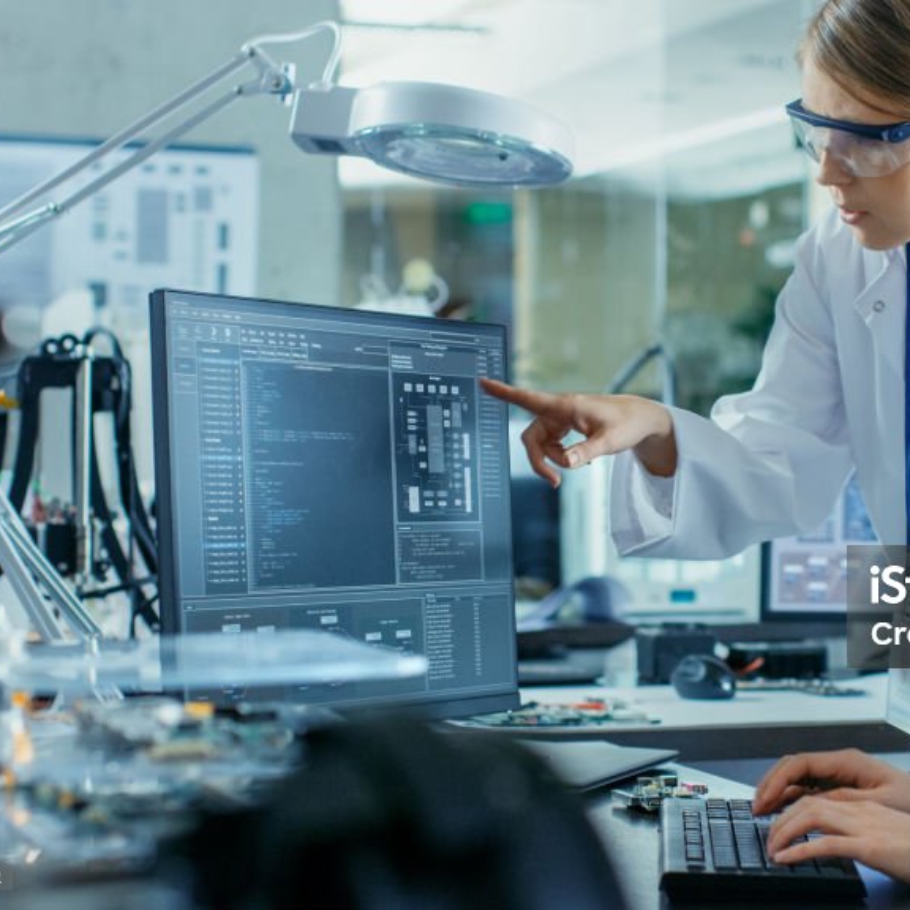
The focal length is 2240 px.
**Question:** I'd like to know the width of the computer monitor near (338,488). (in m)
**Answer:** 0.56 m

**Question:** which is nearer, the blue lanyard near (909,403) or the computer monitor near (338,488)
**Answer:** the computer monitor

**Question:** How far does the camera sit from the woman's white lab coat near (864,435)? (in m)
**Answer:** 2.81 m

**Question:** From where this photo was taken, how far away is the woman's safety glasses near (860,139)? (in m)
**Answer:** 2.50 m

